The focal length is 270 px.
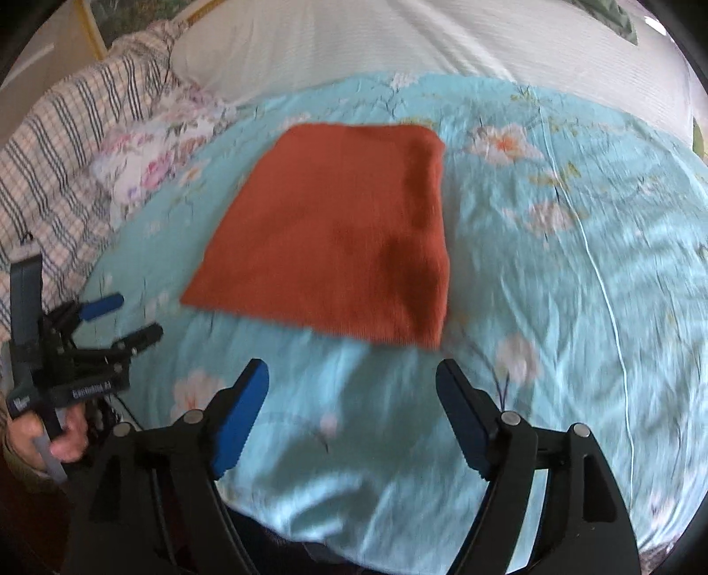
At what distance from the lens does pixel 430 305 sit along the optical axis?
160 millimetres

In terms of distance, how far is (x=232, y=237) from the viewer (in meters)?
0.25

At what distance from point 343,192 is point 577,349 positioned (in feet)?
0.75

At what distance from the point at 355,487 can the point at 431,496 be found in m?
0.04

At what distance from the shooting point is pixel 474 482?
104 millimetres

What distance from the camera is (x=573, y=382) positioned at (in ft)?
0.37

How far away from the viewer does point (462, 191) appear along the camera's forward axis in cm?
25.0

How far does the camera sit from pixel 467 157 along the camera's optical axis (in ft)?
0.93

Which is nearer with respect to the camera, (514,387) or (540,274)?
(514,387)

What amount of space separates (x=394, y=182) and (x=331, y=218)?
0.07 meters

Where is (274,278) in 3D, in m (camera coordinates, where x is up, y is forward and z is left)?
(0.011, 0.207, 0.060)

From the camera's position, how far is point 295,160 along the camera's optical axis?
0.30 meters

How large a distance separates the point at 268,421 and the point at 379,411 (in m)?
0.08

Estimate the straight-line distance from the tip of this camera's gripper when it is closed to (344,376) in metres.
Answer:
0.06

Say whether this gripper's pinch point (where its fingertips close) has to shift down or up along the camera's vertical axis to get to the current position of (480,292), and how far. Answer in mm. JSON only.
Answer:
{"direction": "up", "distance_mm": 37}

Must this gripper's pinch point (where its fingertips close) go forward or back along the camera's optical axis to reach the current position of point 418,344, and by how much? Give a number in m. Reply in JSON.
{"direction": "forward", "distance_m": 0.033}

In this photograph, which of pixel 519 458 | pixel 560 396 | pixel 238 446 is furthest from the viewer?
pixel 560 396

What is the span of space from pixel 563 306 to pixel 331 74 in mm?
630

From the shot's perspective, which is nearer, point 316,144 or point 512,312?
point 512,312

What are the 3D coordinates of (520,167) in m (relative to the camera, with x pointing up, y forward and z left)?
(0.143, 0.245, -0.195)

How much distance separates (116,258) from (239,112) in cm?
48.8

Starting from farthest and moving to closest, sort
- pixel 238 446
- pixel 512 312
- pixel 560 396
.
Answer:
pixel 512 312, pixel 560 396, pixel 238 446

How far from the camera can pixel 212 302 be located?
0.22 meters

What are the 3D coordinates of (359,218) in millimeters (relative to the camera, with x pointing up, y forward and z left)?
(61, 217, -7)

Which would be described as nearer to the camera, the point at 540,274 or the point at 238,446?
the point at 238,446

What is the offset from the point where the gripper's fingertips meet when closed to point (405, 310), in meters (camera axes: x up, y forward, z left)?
(0.025, 0.040, -0.034)

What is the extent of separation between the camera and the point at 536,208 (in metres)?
0.20
